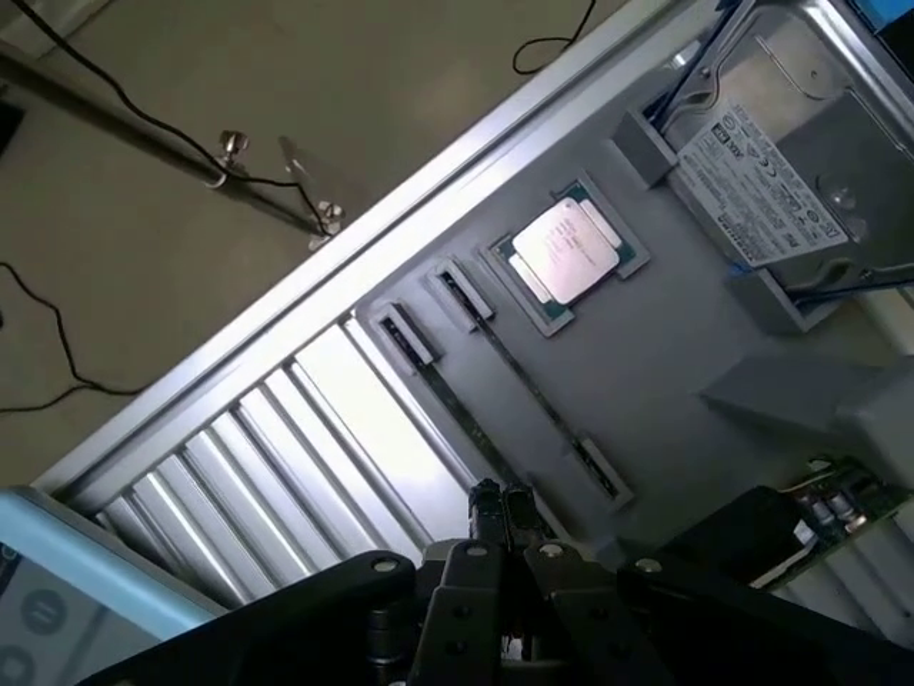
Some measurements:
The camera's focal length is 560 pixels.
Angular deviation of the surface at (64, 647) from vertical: 85°
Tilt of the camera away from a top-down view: 7°
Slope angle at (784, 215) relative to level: 90°
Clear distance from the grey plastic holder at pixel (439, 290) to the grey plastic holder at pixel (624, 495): 7.2 cm
